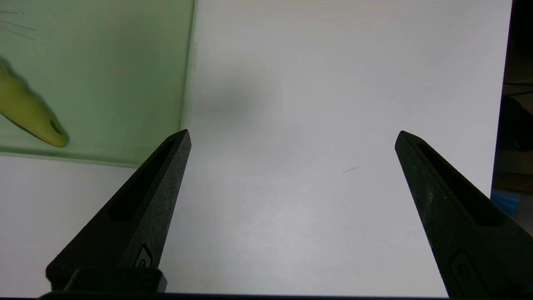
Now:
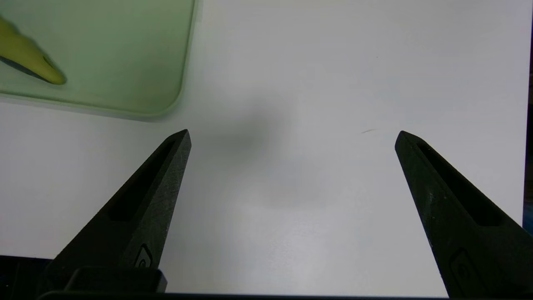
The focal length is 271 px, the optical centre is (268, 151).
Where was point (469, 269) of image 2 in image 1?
on the gripper
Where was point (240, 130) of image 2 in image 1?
[235, 173]
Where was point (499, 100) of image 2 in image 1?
[472, 134]
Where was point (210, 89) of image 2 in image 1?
[206, 135]
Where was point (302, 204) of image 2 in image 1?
[293, 238]
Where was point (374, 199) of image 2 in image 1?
[357, 230]
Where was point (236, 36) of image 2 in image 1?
[230, 82]
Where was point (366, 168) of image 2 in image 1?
[350, 203]
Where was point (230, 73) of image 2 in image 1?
[225, 119]
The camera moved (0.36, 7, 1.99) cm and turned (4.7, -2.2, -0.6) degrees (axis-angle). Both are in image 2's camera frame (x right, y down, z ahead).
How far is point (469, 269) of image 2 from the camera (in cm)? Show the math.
Match in image 1: it moves with the camera, so can't triangulate
Estimated depth ≈ 6.8 cm
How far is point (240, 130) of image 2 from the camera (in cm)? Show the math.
Match in image 1: (235, 173)
Lens distortion: small
Without the rotation = (235, 173) rotated by (-4.7, 2.2, 0.6) degrees = (245, 195)
Shift in y = 195 − 130 = 65 px
Pixels from centre = 195 − 151 = 44 px
Depth = (focal length × move down − pixels from centre × move ahead) ÷ shift = (271 × 7 − 44 × 1.99) ÷ 65 = (1897 − 87.56) ÷ 65 = 1809.44 ÷ 65 = 27.8 cm
